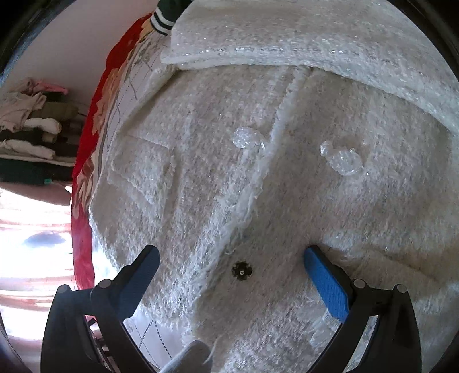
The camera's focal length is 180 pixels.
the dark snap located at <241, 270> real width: 14 millimetres.
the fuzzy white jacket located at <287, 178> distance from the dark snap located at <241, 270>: 67 millimetres.
